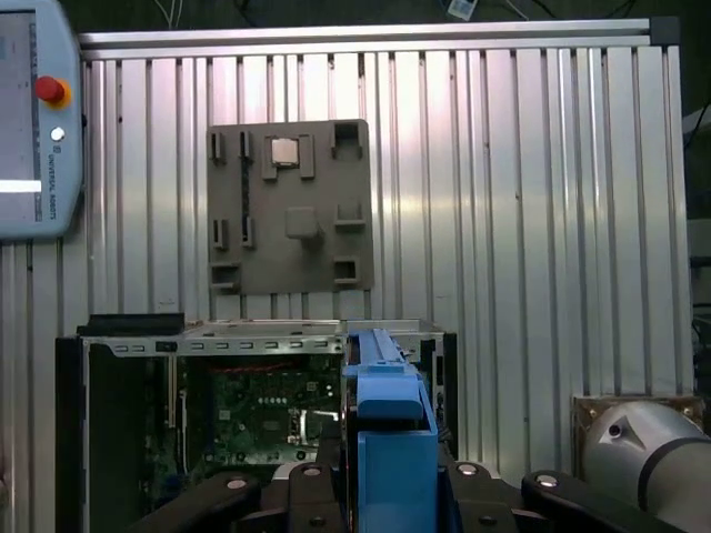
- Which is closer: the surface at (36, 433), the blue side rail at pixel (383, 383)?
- The blue side rail at pixel (383, 383), by the look of it.
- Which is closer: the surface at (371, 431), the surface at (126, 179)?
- The surface at (371, 431), by the look of it.
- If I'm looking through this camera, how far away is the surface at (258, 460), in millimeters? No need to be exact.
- 540 mm, roughly.
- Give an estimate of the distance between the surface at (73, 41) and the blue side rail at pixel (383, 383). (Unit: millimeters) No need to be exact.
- Somewhere around 635 mm.
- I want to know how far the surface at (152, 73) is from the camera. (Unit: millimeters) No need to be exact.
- Somewhere near 577 mm.
